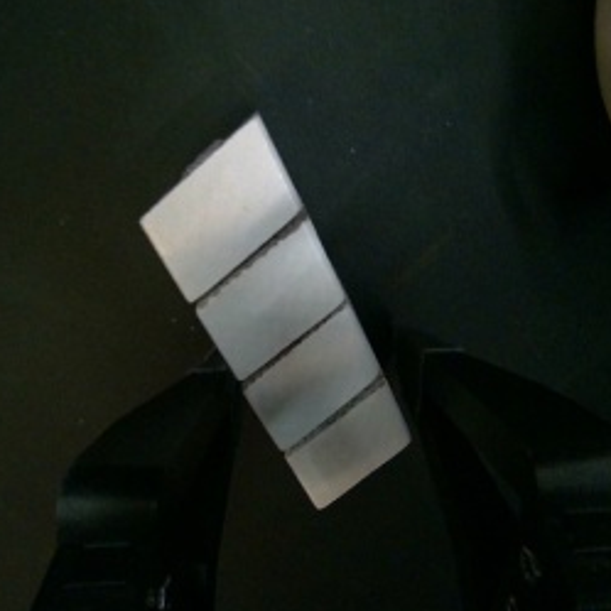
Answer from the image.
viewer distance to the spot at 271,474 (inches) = 6.3
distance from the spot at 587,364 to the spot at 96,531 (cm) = 18.2
